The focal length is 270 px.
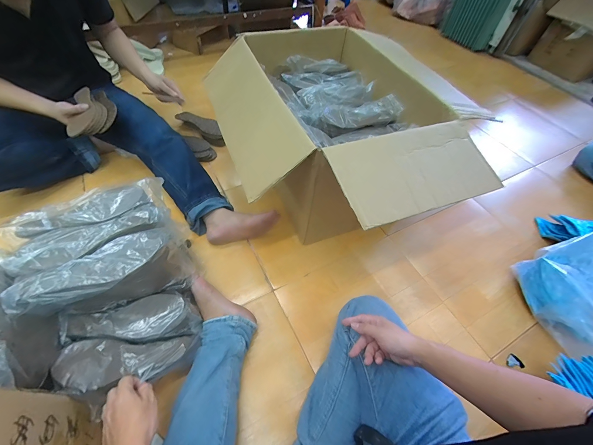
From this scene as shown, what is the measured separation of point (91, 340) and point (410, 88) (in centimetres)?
96.3

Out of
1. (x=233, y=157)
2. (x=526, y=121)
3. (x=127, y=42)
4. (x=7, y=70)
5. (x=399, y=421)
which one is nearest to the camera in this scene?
(x=399, y=421)

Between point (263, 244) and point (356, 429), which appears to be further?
point (263, 244)

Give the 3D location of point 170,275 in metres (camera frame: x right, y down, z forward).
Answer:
(-0.266, 0.111, 0.566)

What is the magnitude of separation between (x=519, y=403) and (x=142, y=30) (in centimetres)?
191.0

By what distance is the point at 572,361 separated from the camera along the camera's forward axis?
574 mm

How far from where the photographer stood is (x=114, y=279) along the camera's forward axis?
46.5 centimetres

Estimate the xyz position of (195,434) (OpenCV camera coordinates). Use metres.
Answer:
(-0.171, 0.358, 0.454)

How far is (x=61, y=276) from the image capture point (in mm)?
457

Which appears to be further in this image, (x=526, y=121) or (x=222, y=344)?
(x=526, y=121)

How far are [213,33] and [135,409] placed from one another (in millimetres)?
1833

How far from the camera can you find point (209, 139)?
3.425ft

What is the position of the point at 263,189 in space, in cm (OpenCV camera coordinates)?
(-7.0, -7.0, 57.2)

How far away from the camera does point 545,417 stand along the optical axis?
1.121ft

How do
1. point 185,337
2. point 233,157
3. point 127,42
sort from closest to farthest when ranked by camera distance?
point 185,337 < point 233,157 < point 127,42

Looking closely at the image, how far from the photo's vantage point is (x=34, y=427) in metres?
0.374

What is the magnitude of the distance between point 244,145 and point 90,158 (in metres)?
0.610

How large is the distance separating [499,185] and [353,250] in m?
0.396

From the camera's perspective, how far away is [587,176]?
1.028m

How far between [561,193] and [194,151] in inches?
54.35

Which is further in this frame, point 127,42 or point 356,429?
point 127,42

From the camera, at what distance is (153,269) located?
20.23 inches

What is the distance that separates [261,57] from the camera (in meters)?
0.882
